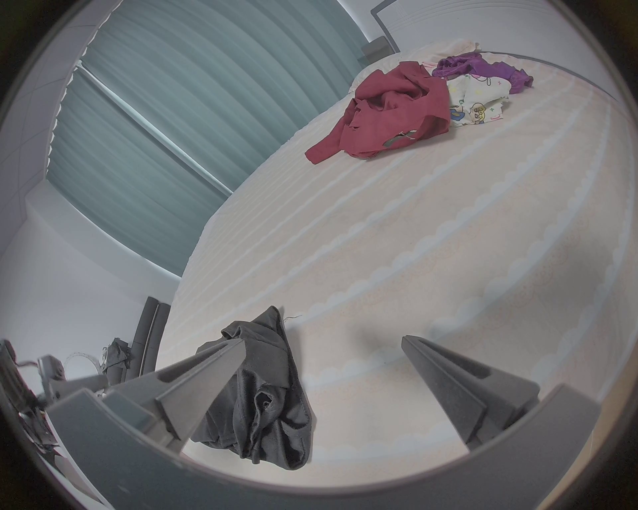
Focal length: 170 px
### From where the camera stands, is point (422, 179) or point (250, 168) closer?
point (422, 179)

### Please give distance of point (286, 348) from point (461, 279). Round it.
8 inches

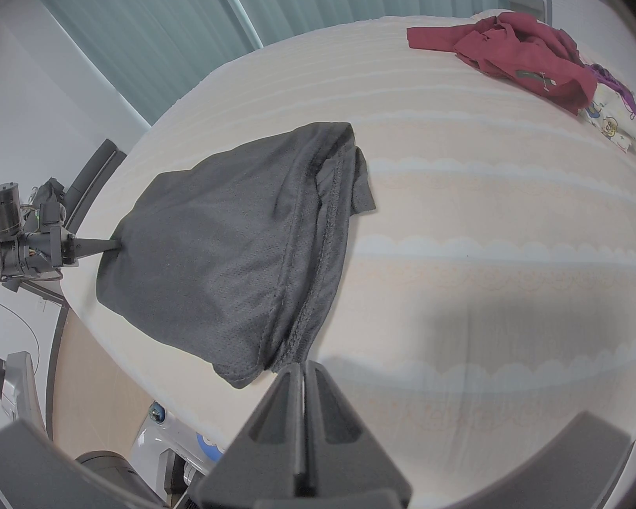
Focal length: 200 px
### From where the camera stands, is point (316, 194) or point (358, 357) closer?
point (358, 357)

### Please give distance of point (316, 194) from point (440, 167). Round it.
4 inches

